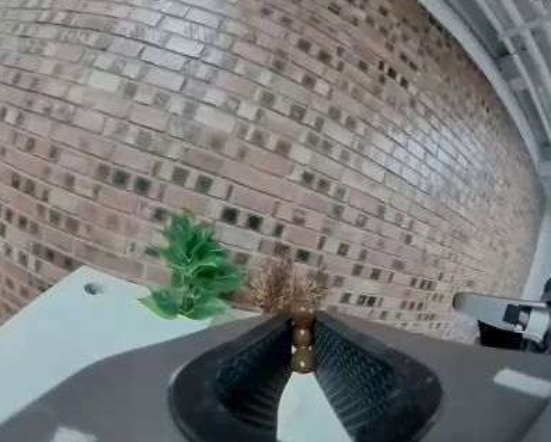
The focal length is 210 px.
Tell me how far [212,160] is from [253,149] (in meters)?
0.119

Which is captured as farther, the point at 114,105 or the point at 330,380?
the point at 114,105

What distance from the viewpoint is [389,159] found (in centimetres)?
70.5

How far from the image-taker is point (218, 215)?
59.8 centimetres

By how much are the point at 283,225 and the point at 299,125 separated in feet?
1.025

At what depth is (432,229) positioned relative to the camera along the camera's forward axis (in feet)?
2.711

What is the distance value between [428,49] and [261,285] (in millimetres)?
1241

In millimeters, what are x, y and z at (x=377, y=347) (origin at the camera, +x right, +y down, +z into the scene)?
(37, 48, 67)

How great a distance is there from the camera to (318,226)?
0.681 m

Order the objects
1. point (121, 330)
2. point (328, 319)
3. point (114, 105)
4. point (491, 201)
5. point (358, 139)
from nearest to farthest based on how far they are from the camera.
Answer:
point (328, 319) < point (121, 330) < point (114, 105) < point (358, 139) < point (491, 201)

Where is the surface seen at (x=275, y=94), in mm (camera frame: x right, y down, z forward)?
(-5, -378, 575)

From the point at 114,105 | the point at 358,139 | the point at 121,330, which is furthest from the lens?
the point at 358,139

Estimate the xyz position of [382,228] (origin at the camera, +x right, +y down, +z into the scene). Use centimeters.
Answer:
(40.8, 2.9, 74.7)

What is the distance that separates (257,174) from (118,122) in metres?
0.424

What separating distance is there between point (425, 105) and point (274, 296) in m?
0.969

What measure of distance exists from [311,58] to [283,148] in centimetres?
32.8

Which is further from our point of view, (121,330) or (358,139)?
(358,139)

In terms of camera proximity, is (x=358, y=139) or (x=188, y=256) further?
(x=358, y=139)

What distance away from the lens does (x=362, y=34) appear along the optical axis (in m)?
0.597

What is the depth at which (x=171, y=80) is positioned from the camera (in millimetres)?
501

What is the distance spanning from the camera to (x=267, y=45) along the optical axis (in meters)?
0.539

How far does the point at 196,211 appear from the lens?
0.582 meters

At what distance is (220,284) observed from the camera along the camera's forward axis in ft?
1.579
